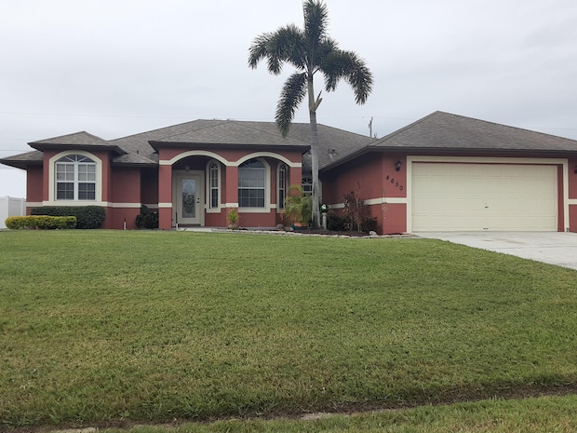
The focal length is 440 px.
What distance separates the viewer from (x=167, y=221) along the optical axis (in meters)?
17.6

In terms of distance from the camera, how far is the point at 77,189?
1763 cm

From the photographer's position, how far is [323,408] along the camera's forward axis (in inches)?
143

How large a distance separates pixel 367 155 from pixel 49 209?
12260 mm

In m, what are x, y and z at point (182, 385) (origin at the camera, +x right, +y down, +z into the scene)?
(-0.91, 1.45, 3.83)

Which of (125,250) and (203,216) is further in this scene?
(203,216)

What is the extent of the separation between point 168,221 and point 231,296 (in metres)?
12.2

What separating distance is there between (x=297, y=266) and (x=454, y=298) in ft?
9.23

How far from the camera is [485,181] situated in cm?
1541

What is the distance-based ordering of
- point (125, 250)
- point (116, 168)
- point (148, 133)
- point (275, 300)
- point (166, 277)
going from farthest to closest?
point (148, 133) > point (116, 168) > point (125, 250) > point (166, 277) > point (275, 300)

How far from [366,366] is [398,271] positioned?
360cm

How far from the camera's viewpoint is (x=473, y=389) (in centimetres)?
390

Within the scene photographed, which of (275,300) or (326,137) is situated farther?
(326,137)

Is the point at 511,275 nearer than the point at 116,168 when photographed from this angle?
Yes

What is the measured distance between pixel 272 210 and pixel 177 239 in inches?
300

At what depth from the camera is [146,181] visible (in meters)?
19.5

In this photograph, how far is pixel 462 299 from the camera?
611cm

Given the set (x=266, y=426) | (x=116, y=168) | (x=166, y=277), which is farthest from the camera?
(x=116, y=168)

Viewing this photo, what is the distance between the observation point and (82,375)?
394 centimetres

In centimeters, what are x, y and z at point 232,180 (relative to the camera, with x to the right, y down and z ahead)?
(-227, -146, 1794)

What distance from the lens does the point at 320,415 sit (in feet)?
11.5

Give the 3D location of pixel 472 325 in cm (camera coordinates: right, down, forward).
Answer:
(216, 128, 519)

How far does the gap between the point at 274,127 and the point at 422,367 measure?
19.1 meters
